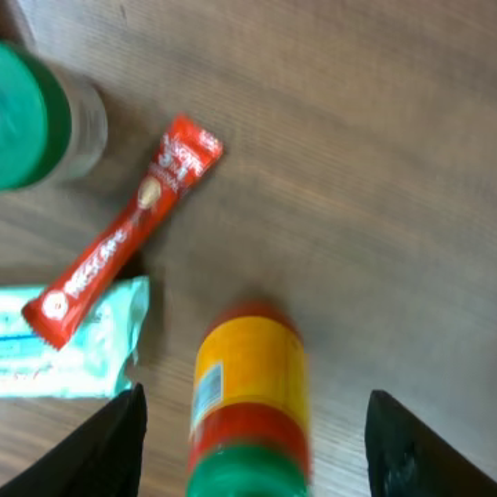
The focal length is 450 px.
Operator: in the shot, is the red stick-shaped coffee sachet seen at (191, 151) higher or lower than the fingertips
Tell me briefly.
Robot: In the shot, the red stick-shaped coffee sachet seen at (191, 151) appears higher than the fingertips.
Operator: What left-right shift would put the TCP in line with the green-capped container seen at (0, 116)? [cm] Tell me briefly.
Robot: Something like 10.8 centimetres to the left.
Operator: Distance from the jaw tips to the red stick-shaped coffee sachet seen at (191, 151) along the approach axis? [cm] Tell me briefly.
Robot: About 19.4 centimetres.
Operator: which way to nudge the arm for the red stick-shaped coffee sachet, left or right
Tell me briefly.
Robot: My answer: left.
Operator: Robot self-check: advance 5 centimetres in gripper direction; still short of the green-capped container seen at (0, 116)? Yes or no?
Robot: Yes
